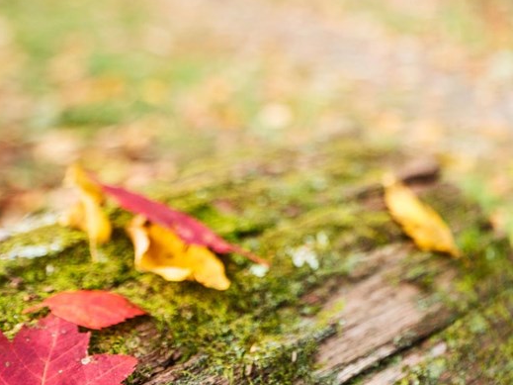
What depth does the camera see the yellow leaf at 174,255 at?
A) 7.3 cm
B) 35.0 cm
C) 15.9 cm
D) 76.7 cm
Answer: B
